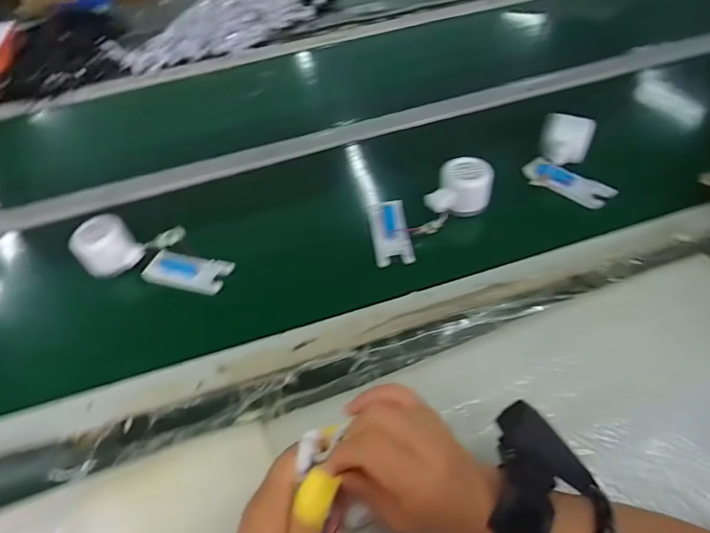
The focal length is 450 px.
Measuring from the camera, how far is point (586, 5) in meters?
1.008

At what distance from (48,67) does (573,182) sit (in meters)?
0.987

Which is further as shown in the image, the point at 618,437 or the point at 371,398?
the point at 618,437

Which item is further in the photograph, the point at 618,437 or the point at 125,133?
the point at 125,133

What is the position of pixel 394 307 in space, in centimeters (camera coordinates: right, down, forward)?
(4.2, 4.4, 48.2)

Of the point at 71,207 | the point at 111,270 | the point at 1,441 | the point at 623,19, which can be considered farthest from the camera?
the point at 623,19

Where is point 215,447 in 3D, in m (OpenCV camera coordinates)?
(-0.123, 0.160, 0.397)

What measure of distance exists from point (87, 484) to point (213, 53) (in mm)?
804

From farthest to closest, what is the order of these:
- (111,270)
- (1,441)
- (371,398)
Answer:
(111,270) > (1,441) > (371,398)

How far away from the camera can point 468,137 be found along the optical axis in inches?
32.22

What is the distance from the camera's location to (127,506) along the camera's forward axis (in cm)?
37.1

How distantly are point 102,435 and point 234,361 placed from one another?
0.439 feet

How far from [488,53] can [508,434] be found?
76.9 cm

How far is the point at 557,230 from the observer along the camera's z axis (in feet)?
2.018

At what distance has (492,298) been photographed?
0.480 metres

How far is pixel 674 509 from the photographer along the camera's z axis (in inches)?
13.44

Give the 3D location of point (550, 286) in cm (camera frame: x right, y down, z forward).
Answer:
(21.0, 2.1, 48.5)

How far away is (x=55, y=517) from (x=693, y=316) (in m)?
0.736

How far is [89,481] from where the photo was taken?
0.390 meters

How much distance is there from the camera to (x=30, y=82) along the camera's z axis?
2.821 ft

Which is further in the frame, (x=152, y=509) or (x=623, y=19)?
(x=623, y=19)

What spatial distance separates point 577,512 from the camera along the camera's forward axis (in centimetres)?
30.3

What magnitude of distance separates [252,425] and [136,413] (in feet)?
0.388
